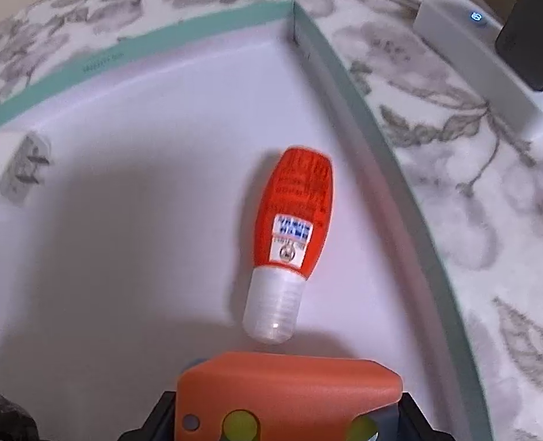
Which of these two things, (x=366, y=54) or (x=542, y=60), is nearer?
(x=542, y=60)

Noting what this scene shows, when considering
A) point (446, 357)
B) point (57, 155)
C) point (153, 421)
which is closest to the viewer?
point (153, 421)

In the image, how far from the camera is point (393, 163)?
5.07 inches

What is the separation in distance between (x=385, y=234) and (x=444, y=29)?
0.16m

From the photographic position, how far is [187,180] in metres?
0.16

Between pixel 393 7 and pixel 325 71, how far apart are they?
12.7 cm

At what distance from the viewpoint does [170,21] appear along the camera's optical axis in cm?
22.9

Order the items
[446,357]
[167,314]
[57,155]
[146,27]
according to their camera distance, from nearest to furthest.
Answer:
[446,357] < [167,314] < [57,155] < [146,27]

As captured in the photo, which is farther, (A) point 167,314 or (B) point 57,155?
(B) point 57,155

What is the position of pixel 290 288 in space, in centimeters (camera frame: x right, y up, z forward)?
(0.7, -2.3, 11.9)

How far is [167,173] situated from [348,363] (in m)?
0.12

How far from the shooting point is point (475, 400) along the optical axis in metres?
0.09

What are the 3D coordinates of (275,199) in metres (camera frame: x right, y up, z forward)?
(0.001, 0.008, 0.131)

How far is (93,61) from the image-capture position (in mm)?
177

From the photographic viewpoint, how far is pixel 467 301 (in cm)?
13.3

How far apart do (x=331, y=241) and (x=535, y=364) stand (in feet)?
0.36

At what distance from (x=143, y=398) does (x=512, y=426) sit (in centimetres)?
15.9

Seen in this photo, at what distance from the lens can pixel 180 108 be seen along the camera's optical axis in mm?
182

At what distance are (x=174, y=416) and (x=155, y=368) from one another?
0.132ft

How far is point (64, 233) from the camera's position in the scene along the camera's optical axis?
6.08 inches

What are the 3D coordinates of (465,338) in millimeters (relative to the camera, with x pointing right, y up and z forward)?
(64, -36, 98)

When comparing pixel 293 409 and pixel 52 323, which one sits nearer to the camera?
pixel 293 409

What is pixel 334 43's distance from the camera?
205 mm
